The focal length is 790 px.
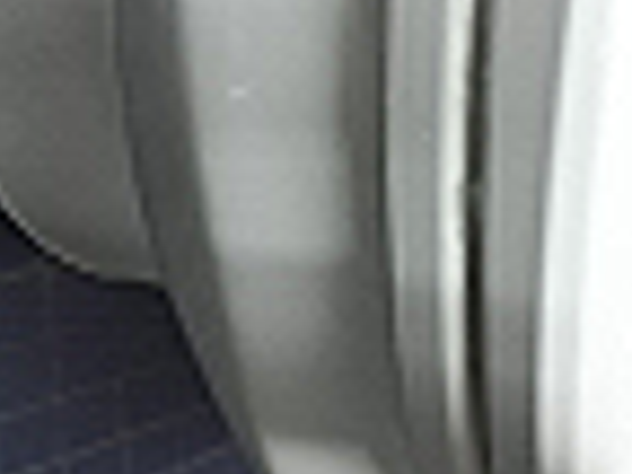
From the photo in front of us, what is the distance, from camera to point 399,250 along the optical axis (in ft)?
0.484

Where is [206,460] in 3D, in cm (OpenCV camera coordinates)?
(-9.8, 20.0, 69.6)

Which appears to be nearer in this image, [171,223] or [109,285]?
[171,223]

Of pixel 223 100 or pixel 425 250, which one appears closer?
pixel 425 250

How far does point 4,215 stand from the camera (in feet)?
1.768

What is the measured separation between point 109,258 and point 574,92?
0.424 metres

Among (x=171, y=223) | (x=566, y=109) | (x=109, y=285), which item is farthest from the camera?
(x=109, y=285)

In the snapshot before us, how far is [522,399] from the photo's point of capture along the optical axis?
14.2 cm

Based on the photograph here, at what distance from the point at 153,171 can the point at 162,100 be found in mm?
38

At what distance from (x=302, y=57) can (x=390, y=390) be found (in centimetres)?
7.4

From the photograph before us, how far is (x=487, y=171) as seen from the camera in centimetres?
13.3

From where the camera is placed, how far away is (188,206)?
0.189m

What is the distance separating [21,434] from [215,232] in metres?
0.461

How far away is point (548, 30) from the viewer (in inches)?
4.77

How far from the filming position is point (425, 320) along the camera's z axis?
0.488 feet

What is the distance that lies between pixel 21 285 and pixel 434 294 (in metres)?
0.469

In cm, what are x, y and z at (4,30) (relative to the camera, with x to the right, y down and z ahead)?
(-17.1, -11.3, 44.6)

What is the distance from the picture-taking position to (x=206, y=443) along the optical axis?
0.692m

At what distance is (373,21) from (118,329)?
1.664 ft

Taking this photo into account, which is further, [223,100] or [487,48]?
[223,100]

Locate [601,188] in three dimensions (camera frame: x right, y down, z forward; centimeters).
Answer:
(4.8, -0.8, 13.1)

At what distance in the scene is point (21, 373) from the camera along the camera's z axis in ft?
1.860

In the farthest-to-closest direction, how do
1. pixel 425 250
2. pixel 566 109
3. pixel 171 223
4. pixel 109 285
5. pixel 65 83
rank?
pixel 109 285
pixel 65 83
pixel 171 223
pixel 425 250
pixel 566 109
